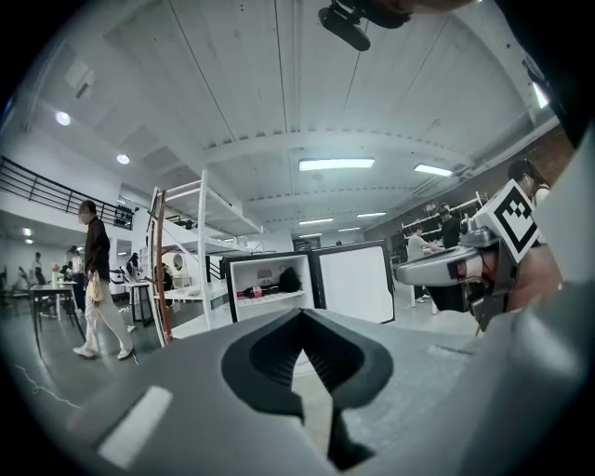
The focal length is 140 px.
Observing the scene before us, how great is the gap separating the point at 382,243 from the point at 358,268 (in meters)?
0.19

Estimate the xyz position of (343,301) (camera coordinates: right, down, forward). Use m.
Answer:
(0.224, 0.314, 0.645)

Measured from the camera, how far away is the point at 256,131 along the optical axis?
5.067 feet

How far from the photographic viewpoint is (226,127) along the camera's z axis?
138.3 cm

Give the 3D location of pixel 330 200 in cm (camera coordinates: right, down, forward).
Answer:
(92.4, -110.2, 389.9)

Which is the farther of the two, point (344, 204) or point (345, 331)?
point (344, 204)

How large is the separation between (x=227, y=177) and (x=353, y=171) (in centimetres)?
256.0

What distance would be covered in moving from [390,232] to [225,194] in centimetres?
514.3

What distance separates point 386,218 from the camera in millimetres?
4607

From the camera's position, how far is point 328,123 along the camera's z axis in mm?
1515

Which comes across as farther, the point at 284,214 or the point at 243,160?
the point at 284,214

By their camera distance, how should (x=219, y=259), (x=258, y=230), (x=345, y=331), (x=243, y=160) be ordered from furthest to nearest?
1. (x=219, y=259)
2. (x=258, y=230)
3. (x=243, y=160)
4. (x=345, y=331)

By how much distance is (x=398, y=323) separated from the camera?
1.71 meters

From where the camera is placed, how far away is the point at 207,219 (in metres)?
1.66

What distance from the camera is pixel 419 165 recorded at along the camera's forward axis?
1907 mm

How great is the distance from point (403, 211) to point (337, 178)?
9.889ft

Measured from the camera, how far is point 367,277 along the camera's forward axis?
65.9cm

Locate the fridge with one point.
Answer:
(268, 289)
